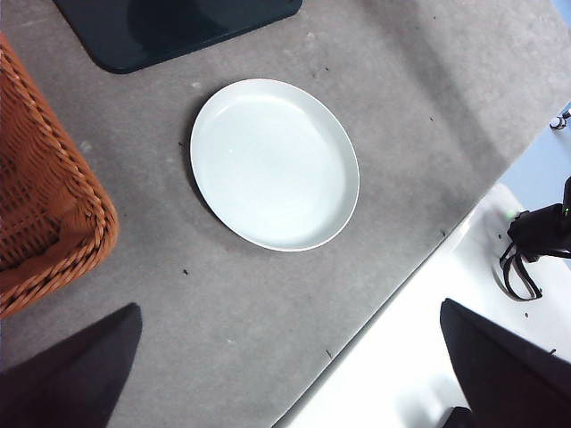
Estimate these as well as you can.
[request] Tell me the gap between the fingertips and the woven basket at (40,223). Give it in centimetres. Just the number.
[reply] 27.0
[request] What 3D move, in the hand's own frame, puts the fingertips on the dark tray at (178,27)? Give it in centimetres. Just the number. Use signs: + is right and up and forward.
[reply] -11.6, 10.5, 35.0
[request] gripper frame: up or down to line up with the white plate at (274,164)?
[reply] down
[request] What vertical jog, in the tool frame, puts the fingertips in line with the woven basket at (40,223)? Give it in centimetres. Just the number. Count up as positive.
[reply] -4.4
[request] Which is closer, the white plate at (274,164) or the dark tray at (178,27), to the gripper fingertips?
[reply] white plate
